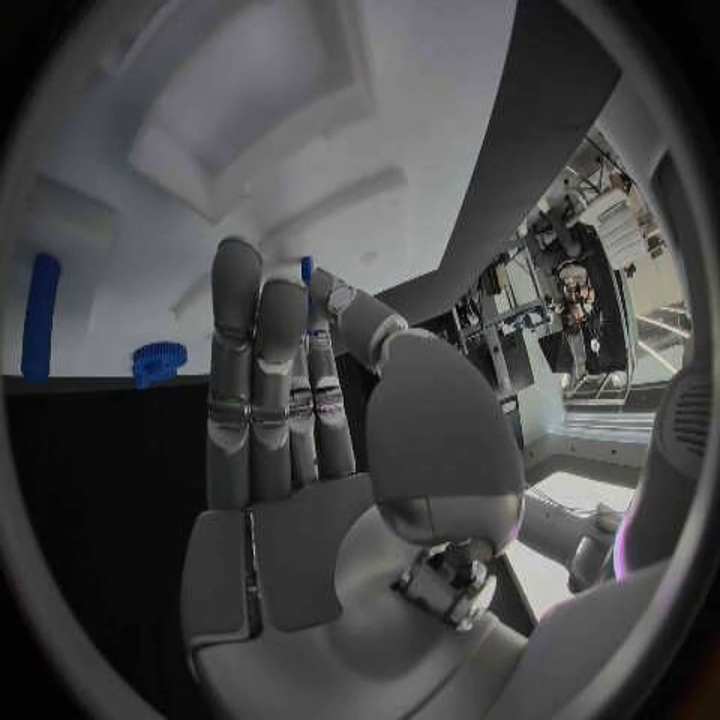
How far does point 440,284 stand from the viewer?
31.3 cm

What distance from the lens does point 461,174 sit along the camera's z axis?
9.7 centimetres

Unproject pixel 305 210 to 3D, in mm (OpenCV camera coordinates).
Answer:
(-26, -64, 95)

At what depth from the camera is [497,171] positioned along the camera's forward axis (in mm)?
100

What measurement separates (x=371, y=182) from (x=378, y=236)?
45mm

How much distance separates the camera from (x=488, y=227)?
17.2 centimetres

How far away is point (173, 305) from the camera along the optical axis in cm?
11.4

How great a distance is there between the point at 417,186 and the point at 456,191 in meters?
0.036

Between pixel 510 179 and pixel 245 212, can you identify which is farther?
pixel 510 179

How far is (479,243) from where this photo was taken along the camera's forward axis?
0.206 meters

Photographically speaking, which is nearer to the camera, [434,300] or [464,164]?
[464,164]

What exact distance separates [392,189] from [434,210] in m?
0.050

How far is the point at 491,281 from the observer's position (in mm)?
1108

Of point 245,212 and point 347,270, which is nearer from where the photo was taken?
point 245,212

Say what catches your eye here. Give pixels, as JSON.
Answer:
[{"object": "blue cylinder", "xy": [42, 315]}, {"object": "blue gear", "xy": [158, 362]}, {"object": "board", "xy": [299, 122]}]

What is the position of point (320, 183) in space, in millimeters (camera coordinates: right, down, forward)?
(-16, -68, 84)

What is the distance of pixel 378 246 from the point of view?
149 millimetres

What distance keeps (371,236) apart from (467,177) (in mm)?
75
